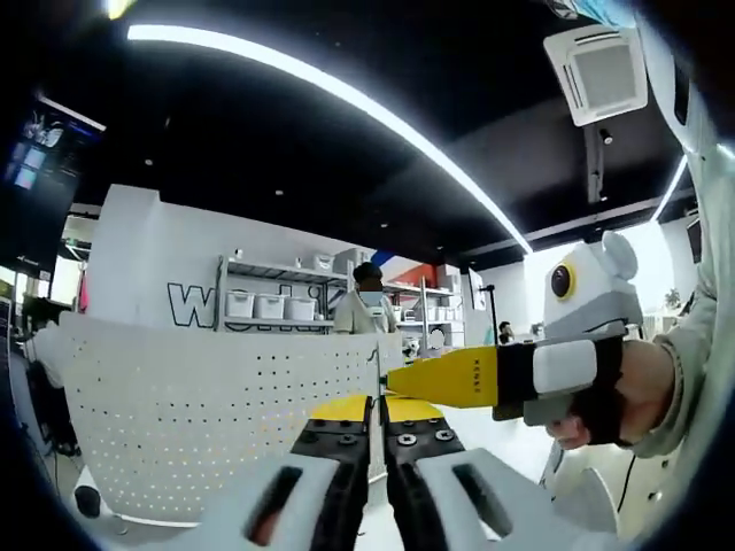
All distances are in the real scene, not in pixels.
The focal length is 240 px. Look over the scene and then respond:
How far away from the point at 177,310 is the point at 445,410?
2.678 metres

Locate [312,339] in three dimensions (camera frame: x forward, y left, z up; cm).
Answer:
(41.8, 10.5, -10.5)

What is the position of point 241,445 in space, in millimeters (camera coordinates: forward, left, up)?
(281, 208, -265)

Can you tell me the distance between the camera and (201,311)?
2216 mm

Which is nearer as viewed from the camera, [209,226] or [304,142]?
[304,142]

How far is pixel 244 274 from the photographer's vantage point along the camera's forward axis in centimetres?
257.6

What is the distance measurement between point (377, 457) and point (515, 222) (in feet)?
14.276

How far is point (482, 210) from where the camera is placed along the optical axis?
11.281ft

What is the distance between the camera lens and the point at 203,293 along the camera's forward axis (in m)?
2.269

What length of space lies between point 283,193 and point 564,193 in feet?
13.543

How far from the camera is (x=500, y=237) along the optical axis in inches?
173.52

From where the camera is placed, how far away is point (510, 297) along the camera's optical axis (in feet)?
16.696

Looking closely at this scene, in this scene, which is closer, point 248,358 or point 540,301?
point 248,358

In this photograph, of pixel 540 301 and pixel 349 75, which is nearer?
pixel 349 75

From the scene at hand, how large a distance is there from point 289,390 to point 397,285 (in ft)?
10.879

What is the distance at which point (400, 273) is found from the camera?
4.719m

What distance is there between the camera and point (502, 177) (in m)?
2.579
